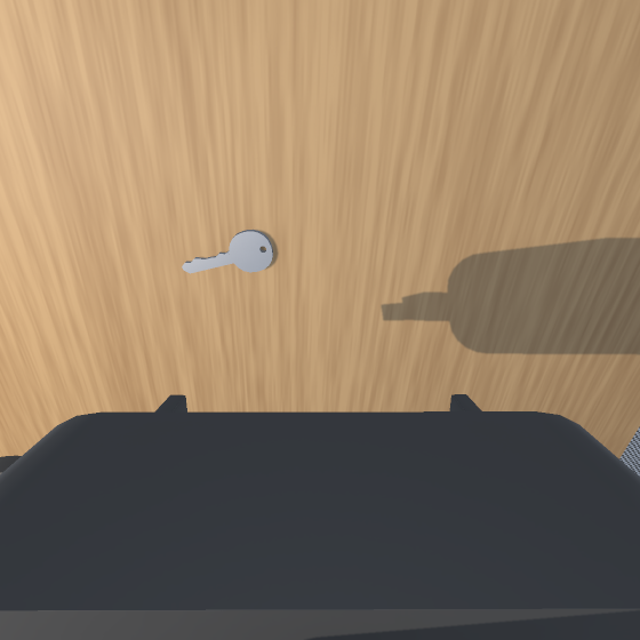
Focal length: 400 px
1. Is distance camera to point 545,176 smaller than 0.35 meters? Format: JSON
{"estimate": true}
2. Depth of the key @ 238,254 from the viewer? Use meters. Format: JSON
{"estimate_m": 0.235}
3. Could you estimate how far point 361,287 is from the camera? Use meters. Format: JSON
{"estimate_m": 0.249}
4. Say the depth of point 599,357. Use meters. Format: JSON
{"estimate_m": 0.273}
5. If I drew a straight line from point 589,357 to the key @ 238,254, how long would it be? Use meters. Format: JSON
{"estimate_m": 0.247}
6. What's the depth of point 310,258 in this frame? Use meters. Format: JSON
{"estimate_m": 0.240}
